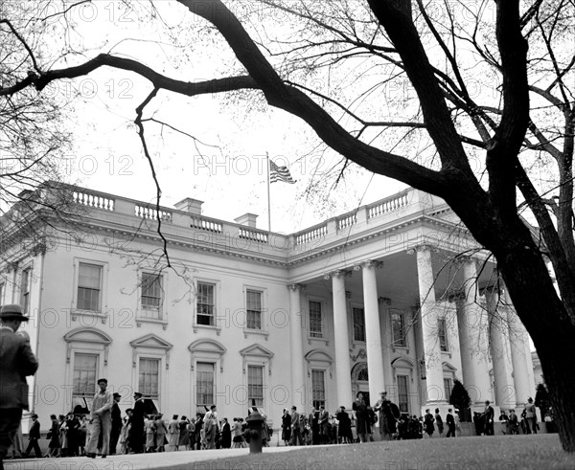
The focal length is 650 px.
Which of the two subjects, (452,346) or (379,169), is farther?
(452,346)

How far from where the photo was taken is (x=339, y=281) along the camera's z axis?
104ft

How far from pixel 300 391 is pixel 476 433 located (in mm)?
9412

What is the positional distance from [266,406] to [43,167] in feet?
64.9

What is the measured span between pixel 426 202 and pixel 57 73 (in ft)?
70.4

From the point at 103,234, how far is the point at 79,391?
6.43 meters

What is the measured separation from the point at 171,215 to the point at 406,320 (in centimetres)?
1609

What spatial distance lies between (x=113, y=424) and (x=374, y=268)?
1682cm

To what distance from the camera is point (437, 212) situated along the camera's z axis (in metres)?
28.8

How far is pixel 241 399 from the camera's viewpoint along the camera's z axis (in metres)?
30.4

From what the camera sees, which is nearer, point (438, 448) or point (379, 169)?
point (379, 169)

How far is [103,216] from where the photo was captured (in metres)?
27.1

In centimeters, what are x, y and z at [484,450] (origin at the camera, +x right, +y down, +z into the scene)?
(274, 300, 905)

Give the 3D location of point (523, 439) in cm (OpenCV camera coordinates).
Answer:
(418, 363, 1152)

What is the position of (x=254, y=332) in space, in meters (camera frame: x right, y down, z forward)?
(-1.62, 4.79, 31.91)

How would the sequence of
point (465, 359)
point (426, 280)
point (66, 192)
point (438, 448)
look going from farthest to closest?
point (465, 359) > point (426, 280) > point (66, 192) > point (438, 448)

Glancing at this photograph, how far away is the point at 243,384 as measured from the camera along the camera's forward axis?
30703 millimetres

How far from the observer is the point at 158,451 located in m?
22.1

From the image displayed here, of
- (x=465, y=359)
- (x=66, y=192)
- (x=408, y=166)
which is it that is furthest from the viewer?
(x=465, y=359)

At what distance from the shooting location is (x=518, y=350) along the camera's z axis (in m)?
32.9

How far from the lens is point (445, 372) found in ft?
123

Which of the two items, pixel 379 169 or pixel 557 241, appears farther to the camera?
pixel 557 241

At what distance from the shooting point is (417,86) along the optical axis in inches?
322
